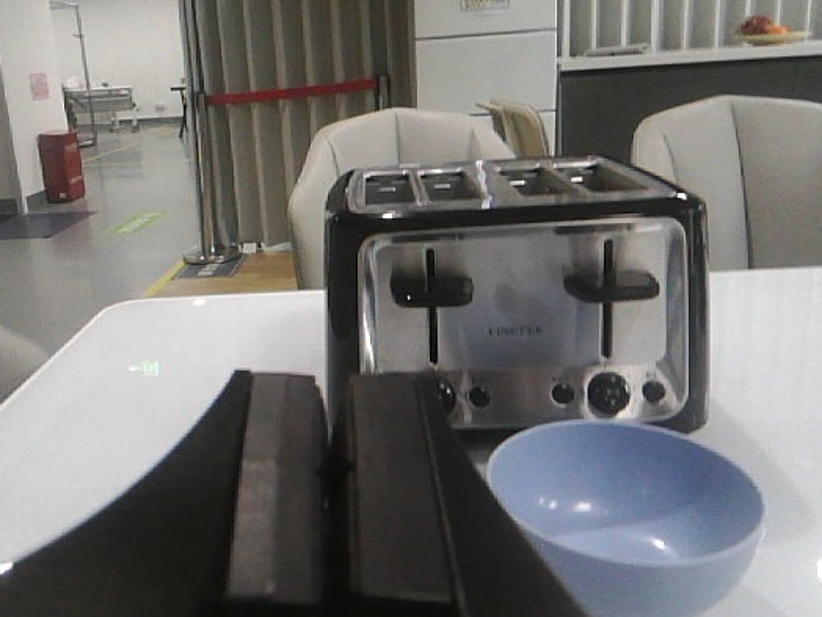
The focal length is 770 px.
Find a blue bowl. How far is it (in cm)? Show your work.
Location: (625, 517)
Opposite edges: (568, 423), (716, 602)
Size in the image = sqrt((716 - 568)^2 + (602 - 423)^2) = 232 px
Actual size: about 12.9 cm
Depth = focal length * actual size / size in the image = 770 * 12.9 / 232 = 42.8 cm
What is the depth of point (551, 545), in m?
0.35
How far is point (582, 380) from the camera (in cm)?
52.5
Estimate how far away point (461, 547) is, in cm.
7.8
